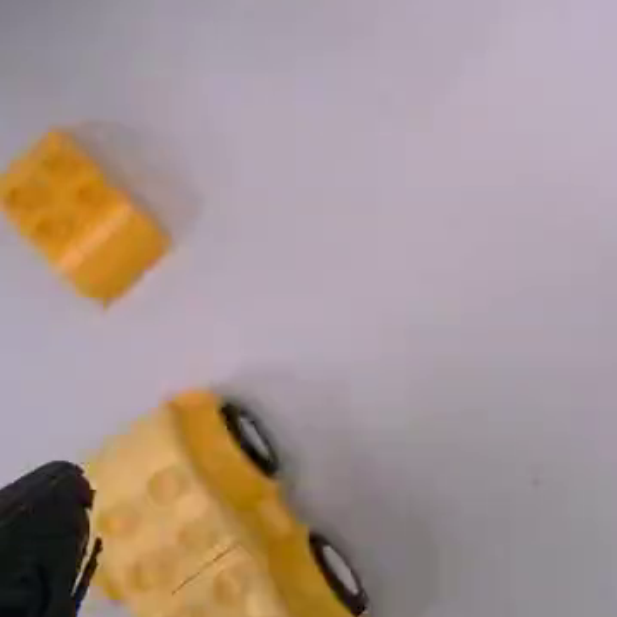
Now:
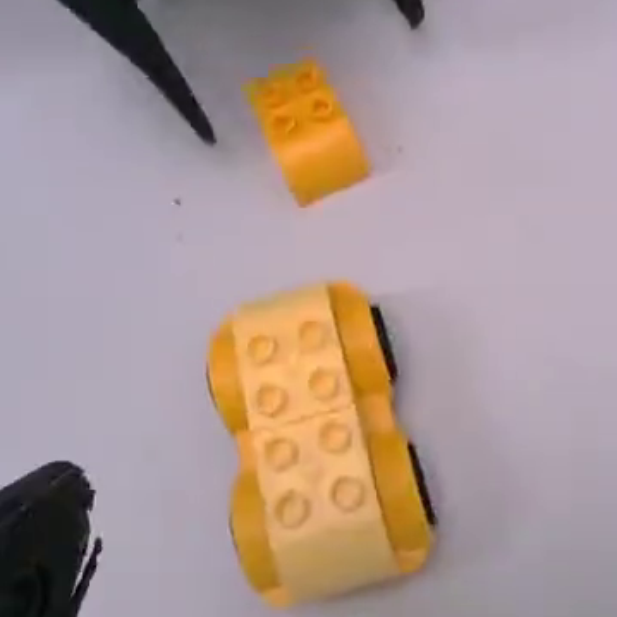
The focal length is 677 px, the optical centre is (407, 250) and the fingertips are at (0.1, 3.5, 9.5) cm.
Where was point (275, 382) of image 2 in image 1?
[144, 554]
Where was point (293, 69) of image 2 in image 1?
[37, 155]
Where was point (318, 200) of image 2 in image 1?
[118, 296]
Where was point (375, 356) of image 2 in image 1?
[243, 466]
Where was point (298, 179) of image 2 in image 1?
[88, 282]
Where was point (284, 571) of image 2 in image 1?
out of view
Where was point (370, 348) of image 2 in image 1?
[235, 457]
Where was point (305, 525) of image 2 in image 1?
out of view
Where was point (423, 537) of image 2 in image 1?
out of view
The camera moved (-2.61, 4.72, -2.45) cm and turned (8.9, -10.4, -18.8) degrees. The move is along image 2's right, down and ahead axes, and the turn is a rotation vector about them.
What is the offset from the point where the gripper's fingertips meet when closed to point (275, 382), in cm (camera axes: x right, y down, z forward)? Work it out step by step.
Match in image 1: (144, 554)
Lens distortion: small
Without the rotation = (144, 554) rotated by (-8.9, 10.4, 18.8) degrees = (162, 578)
Parallax in y = 578 - 382 = 196 px
Pixels from centre = 578 - 250 = 328 px
Depth = (focal length * move down - pixels from centre * move ahead) / parallax = (677 * 4.72 - 328 * (-2.45)) / 196 = (3195.44 - (-803.6)) / 196 = 3999.04 / 196 = 20.4 cm
Right of the camera = (x - centre x) * depth / focal length = (275 - 407) * 20.4 / 677 = -4.0 cm
Down from the camera = (y - centre y) * depth / focal length = (382 - 250) * 20.4 / 677 = 4.0 cm
Offset = (right, down, depth) - fingertips = (-4.0, 4.0, 20.4) - (0.1, 3.5, 9.5) = (-4.1, 0.5, 10.9) cm
If I closed now, would that point be between the fingertips? no
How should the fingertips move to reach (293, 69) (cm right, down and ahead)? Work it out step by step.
Match in image 1: (37, 155)
Lens distortion: small
Without the rotation = (37, 155) rotated by (-8.9, 10.4, 18.8) degrees = (216, 178)
Parallax in y = 178 - 69 = 109 px
Pixels from centre = 178 - 250 = -72 px
Depth = (focal length * move down - pixels from centre * move ahead) / parallax = (677 * 4.72 - (-72) * (-2.45)) / 109 = (3195.44 - 176.4) / 109 = 3019.04 / 109 = 27.7 cm
Right of the camera = (x - centre x) * depth / focal length = (293 - 407) * 27.7 / 677 = -4.7 cm
Down from the camera = (y - centre y) * depth / focal length = (69 - 250) * 27.7 / 677 = -7.4 cm
Offset = (right, down, depth) - fingertips = (-4.7, -7.4, 27.7) - (0.1, 3.5, 9.5) = (-4.8, -10.9, 18.2) cm
If I closed now, would that point be between the fingertips? no
